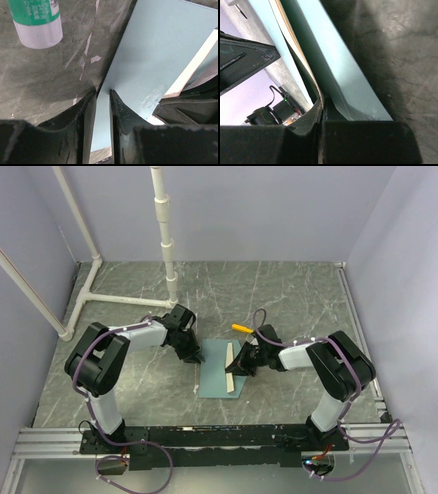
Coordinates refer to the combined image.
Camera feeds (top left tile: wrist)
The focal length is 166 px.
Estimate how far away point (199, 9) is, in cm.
13.1
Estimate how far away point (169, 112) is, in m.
0.207
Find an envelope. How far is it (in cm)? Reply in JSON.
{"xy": [160, 52], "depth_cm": 14.7}
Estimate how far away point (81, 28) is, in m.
0.099
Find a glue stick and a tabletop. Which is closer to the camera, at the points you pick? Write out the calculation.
Glue stick: at (34, 10), depth ≈ 6.2 cm
Tabletop: at (3, 75), depth ≈ 9.6 cm
Comparison: 6.2 < 9.6
Closer: glue stick
